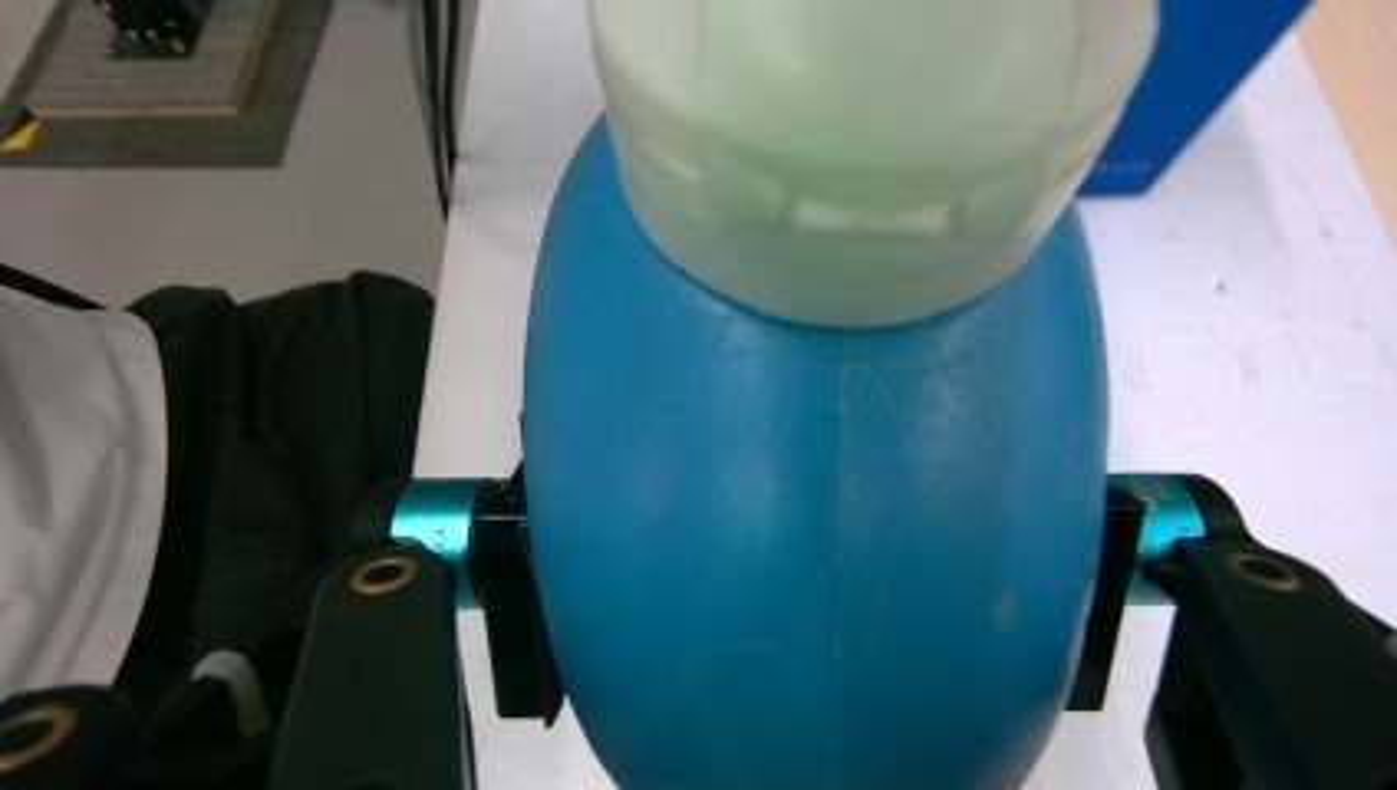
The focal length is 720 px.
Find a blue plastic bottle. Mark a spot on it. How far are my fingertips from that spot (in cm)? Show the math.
Where the fingertips would meet: pixel (753, 449), depth ≈ 11.2 cm
Blue plastic bottle: pixel (818, 492), depth ≈ 5.3 cm
Ahead = object depth − fingertip depth = 5.3 − 11.2 = -5.9 cm
Right of the fingertips ≈ 0.0 cm
Down from the fingertips ≈ -0.1 cm
Distance = √(ahead² + right² + down²) = √((-5.9)² + 0.0² + (-0.1)²) = 5.9 cm
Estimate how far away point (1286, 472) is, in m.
0.321
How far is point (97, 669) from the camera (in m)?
0.302
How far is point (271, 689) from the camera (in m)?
0.061
